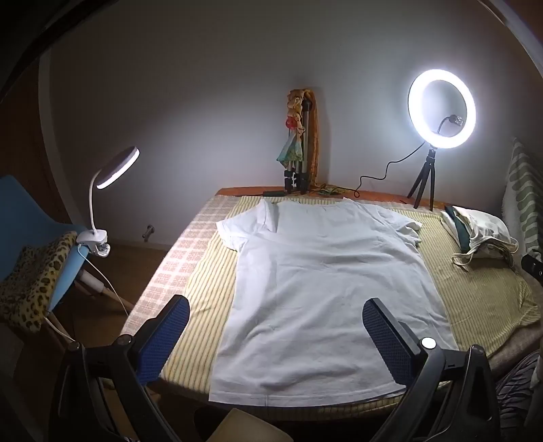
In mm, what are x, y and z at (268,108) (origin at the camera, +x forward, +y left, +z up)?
(539, 15, 371)

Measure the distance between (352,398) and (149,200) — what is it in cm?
98.1

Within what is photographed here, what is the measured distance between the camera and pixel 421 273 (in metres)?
0.335

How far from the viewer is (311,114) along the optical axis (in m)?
0.506

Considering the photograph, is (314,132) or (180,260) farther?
(314,132)

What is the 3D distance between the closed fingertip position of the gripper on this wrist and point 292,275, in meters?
0.243

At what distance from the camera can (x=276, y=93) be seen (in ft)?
1.659

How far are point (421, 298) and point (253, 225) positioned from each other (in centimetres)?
41.0

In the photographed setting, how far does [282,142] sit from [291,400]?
2.086ft

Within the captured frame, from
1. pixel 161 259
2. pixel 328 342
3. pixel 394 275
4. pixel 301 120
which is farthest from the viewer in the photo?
pixel 161 259

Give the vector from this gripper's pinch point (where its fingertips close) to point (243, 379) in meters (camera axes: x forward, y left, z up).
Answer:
(0.093, 0.040, -0.157)

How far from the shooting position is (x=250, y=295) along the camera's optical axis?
33.8 cm

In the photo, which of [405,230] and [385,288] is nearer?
[385,288]

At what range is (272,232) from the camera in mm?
480

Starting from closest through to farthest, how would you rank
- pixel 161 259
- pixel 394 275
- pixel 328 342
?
pixel 328 342 < pixel 394 275 < pixel 161 259

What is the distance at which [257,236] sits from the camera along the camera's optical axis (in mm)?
466

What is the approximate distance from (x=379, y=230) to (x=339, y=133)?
0.315 meters

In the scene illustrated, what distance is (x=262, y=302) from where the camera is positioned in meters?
0.323

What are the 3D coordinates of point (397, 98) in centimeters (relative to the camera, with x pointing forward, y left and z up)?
(43.8, -36.8, 40.1)

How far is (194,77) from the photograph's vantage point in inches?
19.08

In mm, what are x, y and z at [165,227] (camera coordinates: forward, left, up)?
(903, 522, 28)

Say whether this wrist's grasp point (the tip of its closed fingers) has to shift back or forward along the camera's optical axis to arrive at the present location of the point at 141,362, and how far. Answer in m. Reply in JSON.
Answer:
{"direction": "back", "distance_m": 0.076}

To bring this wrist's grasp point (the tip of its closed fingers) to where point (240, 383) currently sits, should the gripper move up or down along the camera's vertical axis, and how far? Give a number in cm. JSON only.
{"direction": "down", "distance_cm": 16.0}

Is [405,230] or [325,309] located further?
[405,230]

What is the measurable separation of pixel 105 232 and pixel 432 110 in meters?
1.001

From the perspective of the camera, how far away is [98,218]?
946 millimetres

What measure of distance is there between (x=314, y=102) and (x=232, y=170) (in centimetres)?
35.4
